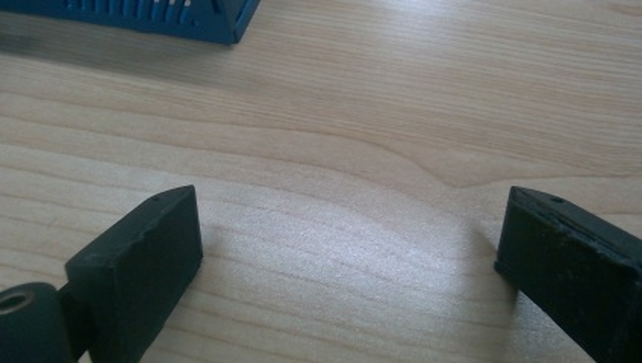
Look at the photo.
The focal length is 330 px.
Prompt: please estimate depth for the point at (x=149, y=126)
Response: Looks like 12.2 centimeters.

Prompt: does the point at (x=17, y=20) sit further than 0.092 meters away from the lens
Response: Yes

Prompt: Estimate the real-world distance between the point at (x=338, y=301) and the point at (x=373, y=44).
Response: Close to 10.5 centimeters.

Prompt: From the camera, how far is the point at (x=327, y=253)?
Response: I'd estimate 10.0 centimeters.

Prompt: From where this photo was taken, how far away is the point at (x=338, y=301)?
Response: 9.4 centimeters, roughly.

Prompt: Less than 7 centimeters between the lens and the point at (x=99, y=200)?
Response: No

